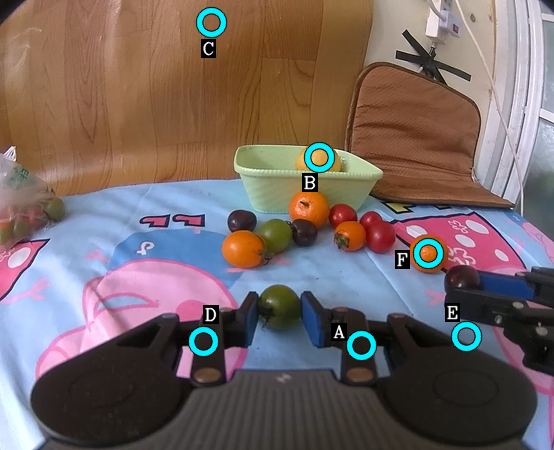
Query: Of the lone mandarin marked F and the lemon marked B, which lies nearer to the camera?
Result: The lone mandarin.
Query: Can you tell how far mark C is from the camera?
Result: 0.273 meters.
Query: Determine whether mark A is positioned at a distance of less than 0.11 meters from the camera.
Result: Yes.
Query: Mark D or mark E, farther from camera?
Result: Mark E.
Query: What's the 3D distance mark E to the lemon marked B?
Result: 0.286 meters.
